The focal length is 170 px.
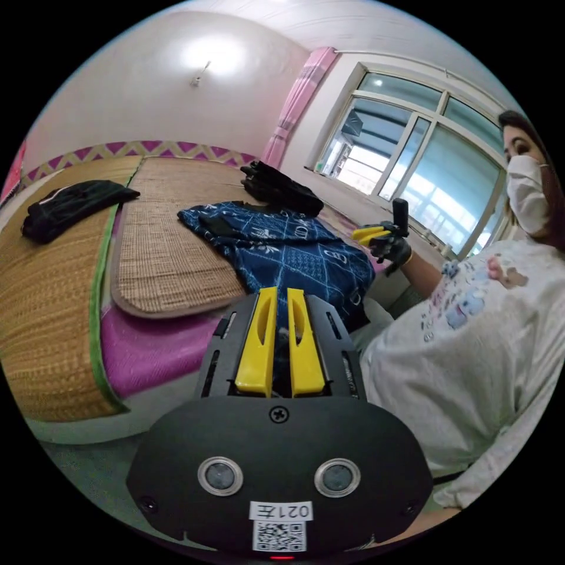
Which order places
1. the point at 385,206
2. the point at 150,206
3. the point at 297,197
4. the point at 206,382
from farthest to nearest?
the point at 385,206 > the point at 297,197 > the point at 150,206 > the point at 206,382

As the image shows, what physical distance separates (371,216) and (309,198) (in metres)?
0.883

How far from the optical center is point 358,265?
604 millimetres

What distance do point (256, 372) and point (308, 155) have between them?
2.276m

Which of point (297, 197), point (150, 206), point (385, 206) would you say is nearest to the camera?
point (150, 206)

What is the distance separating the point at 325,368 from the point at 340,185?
6.202 ft

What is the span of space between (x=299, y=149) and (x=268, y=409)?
7.913 ft

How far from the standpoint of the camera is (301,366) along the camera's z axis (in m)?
0.070

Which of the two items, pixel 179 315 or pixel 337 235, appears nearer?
pixel 179 315

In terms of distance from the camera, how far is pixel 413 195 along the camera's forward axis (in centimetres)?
118.9

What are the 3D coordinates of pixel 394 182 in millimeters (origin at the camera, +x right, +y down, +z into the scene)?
(1093, -1057, 1259)

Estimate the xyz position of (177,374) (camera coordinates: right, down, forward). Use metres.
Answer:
(-0.144, 0.115, 0.176)

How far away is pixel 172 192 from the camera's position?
526 mm

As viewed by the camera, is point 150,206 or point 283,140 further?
point 283,140

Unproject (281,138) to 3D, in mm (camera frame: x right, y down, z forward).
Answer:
(-50, -1932, 1637)

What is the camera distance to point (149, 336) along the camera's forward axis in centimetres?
18.5

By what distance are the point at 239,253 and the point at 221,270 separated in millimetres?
55

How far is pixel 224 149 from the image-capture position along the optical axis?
1615 millimetres

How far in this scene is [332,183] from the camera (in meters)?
1.546

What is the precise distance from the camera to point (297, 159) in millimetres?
1723

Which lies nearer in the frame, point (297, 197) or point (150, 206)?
point (150, 206)

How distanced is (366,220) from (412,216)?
49.6 centimetres

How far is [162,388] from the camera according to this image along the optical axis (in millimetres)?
155
